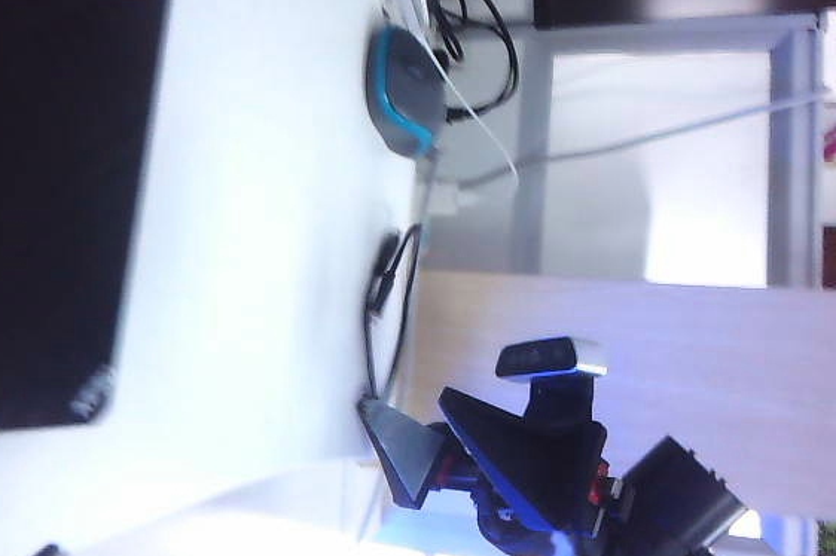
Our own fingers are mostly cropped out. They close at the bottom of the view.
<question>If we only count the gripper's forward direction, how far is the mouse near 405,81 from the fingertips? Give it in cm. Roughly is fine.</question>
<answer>approx. 36 centimeters</answer>
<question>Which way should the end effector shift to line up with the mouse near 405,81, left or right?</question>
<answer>right</answer>
